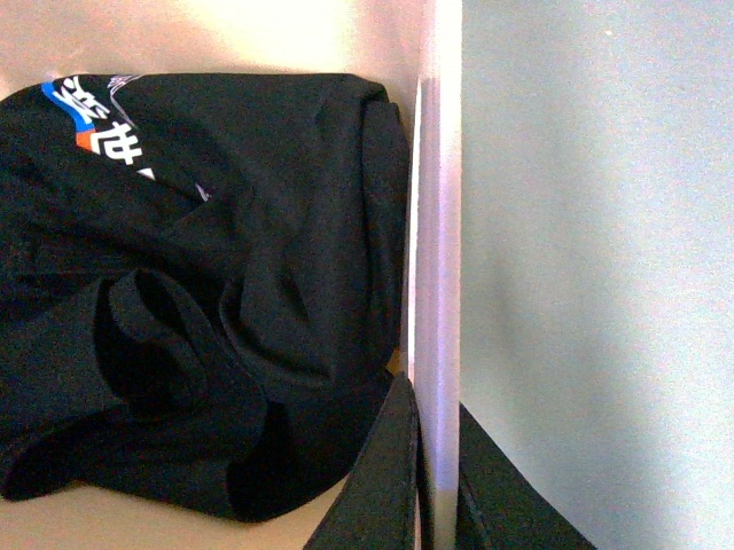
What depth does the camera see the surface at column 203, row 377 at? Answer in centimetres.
24.9 cm
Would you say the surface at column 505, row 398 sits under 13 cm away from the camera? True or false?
false
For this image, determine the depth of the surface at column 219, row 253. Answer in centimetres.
25.2 cm
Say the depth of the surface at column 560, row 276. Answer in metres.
0.308 m
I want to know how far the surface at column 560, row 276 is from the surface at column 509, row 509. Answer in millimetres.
271 mm
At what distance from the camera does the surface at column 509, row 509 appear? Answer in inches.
2.5 in
